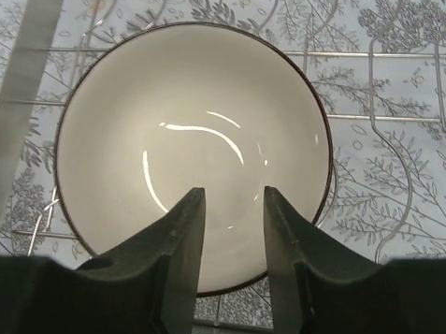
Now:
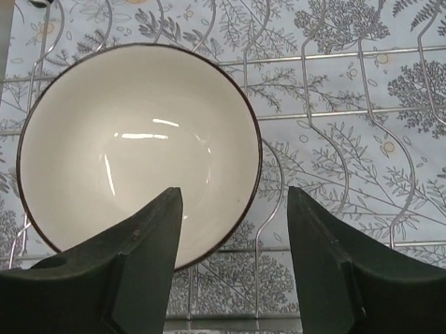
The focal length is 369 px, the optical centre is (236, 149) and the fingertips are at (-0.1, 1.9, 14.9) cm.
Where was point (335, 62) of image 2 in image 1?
[401, 65]
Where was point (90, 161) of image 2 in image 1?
[129, 148]
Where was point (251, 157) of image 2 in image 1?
[316, 160]
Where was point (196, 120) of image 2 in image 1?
[251, 115]
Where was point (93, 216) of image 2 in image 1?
[127, 209]
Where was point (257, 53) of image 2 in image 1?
[315, 49]
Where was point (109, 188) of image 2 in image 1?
[146, 181]
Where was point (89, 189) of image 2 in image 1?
[124, 178]
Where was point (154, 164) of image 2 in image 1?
[198, 161]
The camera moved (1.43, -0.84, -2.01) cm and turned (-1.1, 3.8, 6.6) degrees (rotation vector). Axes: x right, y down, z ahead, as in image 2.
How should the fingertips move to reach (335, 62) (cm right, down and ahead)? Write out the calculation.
Match in image 1: (401, 65)
Lens distortion: small
Corrected for the turn = (401, 65) rotated by (1.1, -3.8, -6.6) degrees = (362, 43)
Disparity in x = 362 - 335 = 27 px
Pixels from centre = 362 - 236 = 126 px
Depth = (focal length * move right - pixels from centre * move ahead) / disparity = (369 * 1.43 - 126 * (-2.01)) / 27 = (527.67 - (-253.26)) / 27 = 780.93 / 27 = 28.9 cm
Right of the camera = (x - centre x) * depth / focal length = (335 - 236) * 28.9 / 369 = 7.8 cm
Down from the camera = (y - centre y) * depth / focal length = (62 - 149) * 28.9 / 369 = -6.8 cm
Offset = (right, down, depth) - fingertips = (7.8, -6.8, 28.9) - (-0.1, 1.9, 14.9) = (7.9, -8.7, 14.0) cm
Between the fingers? no
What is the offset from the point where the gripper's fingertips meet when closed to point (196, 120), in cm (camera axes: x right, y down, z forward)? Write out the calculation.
Match in image 1: (251, 115)
Lens distortion: small
Corrected for the turn = (251, 115) rotated by (1.1, -3.8, -6.6) degrees = (222, 108)
Disparity in x = 222 - 196 = 26 px
Pixels from centre = 222 - 236 = -14 px
Depth = (focal length * move right - pixels from centre * move ahead) / disparity = (369 * 1.43 - (-14) * (-2.01)) / 26 = (527.67 - 28.14) / 26 = 499.53 / 26 = 19.2 cm
Right of the camera = (x - centre x) * depth / focal length = (196 - 236) * 19.2 / 369 = -2.1 cm
Down from the camera = (y - centre y) * depth / focal length = (120 - 149) * 19.2 / 369 = -1.5 cm
Offset = (right, down, depth) - fingertips = (-2.1, -1.5, 19.2) - (-0.1, 1.9, 14.9) = (-2.0, -3.4, 4.3) cm
Between the fingers? no
